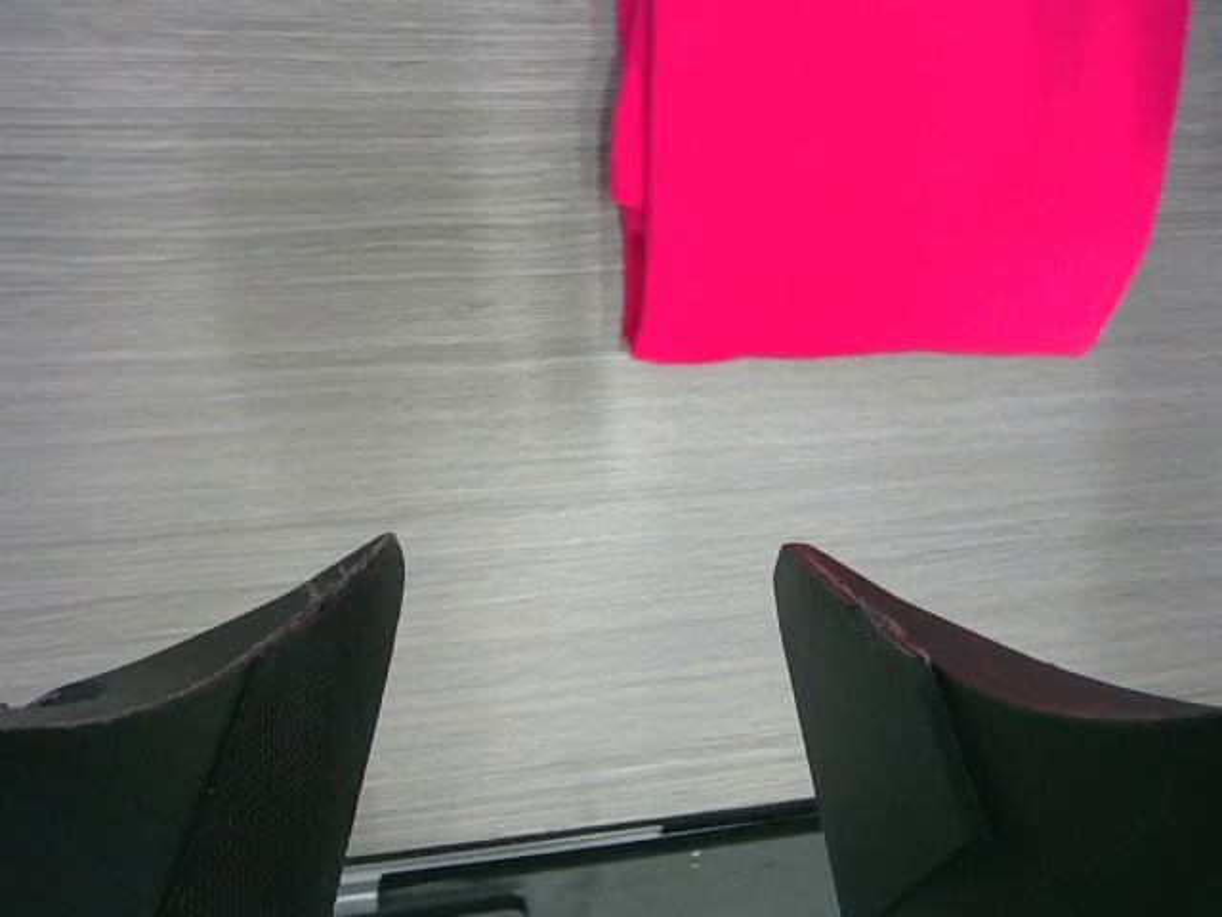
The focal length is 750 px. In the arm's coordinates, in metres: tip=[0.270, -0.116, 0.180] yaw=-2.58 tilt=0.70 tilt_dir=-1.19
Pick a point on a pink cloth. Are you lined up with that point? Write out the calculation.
Pink cloth: at (884, 176)
Going straight down, the gripper lands at: (538, 431)
Error right in the image ≈ 0.137 m
Error up in the image ≈ 0.102 m
Image right, in the arm's axes = (cos(yaw), sin(yaw)) = (cos(-2.58), sin(-2.58)) = (-0.846, -0.533)
Image up, in the arm's axes = (-sin(yaw), cos(yaw)) = (0.533, -0.846)
Move = error right × image right + error up × image up = 0.137 × (-0.846, -0.533) + 0.102 × (0.533, -0.846) = (-0.062, -0.159) m
Target = tip + move = (0.270, -0.116) + (-0.062, -0.159) = (0.208, -0.275) m
Length of the move = √((-0.062)² + (-0.159)²) = 0.171 m
Lined up (within 0.02 m)? 0.171 ≥ 0.02, so no
